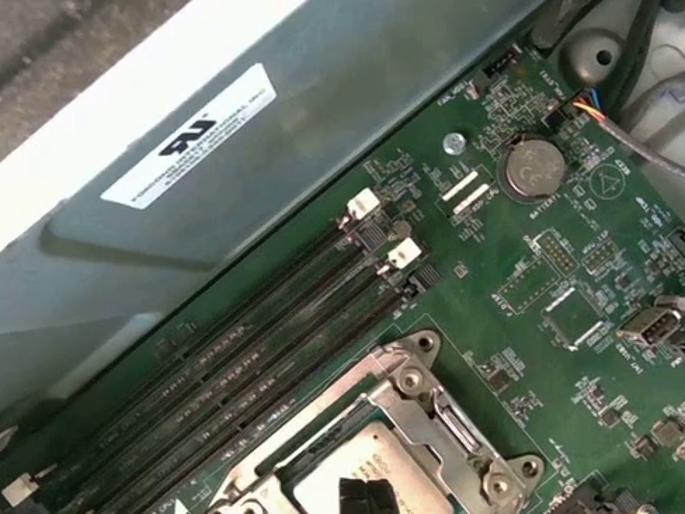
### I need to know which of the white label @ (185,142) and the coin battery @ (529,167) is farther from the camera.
coin battery

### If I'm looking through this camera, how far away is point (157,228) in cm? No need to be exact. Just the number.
11

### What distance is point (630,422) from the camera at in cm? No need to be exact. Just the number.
19

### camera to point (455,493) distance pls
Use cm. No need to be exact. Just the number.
18

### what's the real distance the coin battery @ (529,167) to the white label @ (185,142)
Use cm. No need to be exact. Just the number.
14

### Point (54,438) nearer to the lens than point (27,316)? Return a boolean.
False

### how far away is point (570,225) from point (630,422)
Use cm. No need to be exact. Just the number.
7

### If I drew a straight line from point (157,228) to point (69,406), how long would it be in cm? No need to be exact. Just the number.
12

